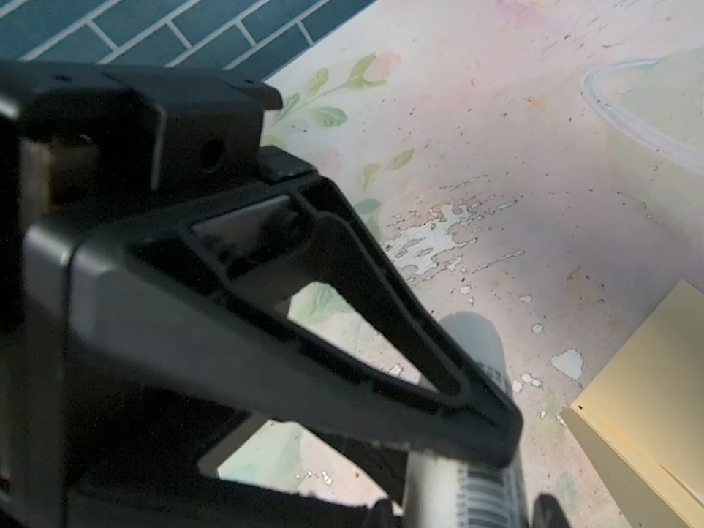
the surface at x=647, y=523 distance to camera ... 252 mm
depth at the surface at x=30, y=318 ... 100 mm
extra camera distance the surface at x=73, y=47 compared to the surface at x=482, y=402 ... 513 mm
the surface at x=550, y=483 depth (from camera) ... 286 mm
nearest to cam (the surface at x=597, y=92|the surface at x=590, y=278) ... the surface at x=590, y=278
